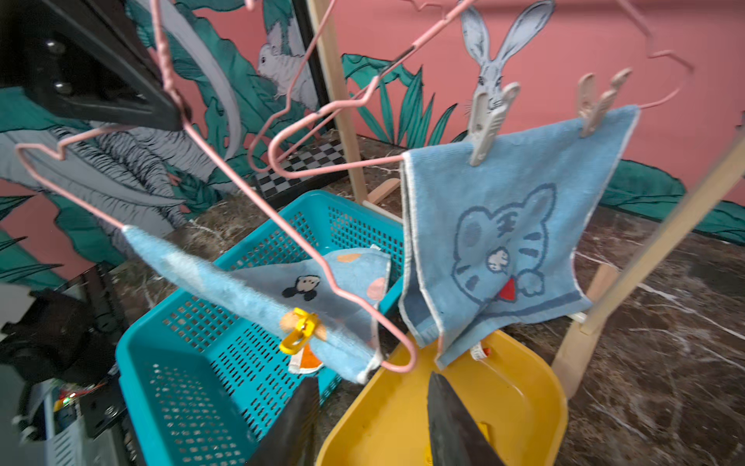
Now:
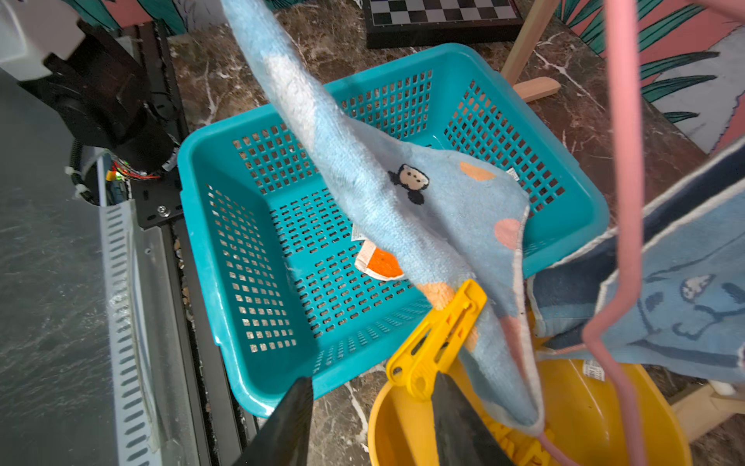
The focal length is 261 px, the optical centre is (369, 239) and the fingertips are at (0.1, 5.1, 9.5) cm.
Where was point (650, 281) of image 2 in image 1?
[461, 272]
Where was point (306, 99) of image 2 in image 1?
[192, 268]
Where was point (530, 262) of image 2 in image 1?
[386, 300]
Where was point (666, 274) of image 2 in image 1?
[462, 263]
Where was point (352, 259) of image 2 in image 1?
[287, 368]
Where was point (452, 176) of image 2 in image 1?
[333, 267]
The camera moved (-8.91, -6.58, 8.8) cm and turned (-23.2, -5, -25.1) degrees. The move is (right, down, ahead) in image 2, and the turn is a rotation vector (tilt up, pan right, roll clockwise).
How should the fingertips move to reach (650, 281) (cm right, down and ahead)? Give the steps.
In image 1: (461, 272)
Lens distortion: small
With the camera's turn undone = (461, 272) rotated by (23.2, 5, 25.1) degrees = (487, 210)
Disparity in x = 487 − 650 = -163 px
Pixels from centre = 487 − 369 = 118 px
Depth = (focal length × move right − pixels from centre × move ahead) / disparity = (261 × (-8.91) − 118 × 8.8) / (-163) = (-2325.51 − 1038.4) / (-163) = -3363.91 / (-163) = 20.6 cm
Right of the camera ≈ 22.4 cm
Down from the camera ≈ 3.1 cm
Offset = (right, down, depth) − fingertips = (22.4, 3.1, 20.6) − (0.1, 5.1, 9.5) = (22.3, -2.0, 11.1) cm
Would closing now pinch that exact spot? no
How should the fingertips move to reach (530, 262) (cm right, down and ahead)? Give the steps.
In image 1: (386, 300)
Lens distortion: small
With the camera's turn undone = (386, 300) rotated by (23.2, 5, 25.1) degrees = (404, 203)
Disparity in x = 404 − 530 = -126 px
Pixels from centre = 404 − 369 = 35 px
Depth = (focal length × move right − pixels from centre × move ahead) / disparity = (261 × (-8.91) − 35 × 8.8) / (-126) = (-2325.51 − 308) / (-126) = -2633.51 / (-126) = 20.9 cm
Right of the camera ≈ 12.9 cm
Down from the camera ≈ 1.7 cm
Offset = (right, down, depth) − fingertips = (12.9, 1.7, 20.9) − (0.1, 5.1, 9.5) = (12.8, -3.4, 11.4) cm
Would closing now pinch that exact spot? no
